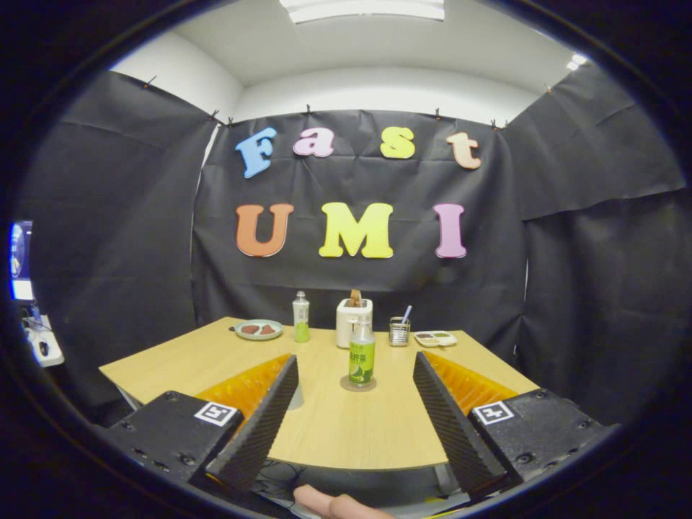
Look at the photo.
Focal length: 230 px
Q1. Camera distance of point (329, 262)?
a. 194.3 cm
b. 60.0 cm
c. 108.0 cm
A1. c. 108.0 cm

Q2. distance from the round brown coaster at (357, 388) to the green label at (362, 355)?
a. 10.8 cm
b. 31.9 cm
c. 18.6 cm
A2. a. 10.8 cm

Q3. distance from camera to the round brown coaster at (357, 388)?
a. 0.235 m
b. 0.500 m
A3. b. 0.500 m

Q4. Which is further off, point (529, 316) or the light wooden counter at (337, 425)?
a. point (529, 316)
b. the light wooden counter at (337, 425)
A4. a. point (529, 316)

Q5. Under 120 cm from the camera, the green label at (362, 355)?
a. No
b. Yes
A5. b. Yes

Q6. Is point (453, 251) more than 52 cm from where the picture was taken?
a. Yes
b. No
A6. a. Yes

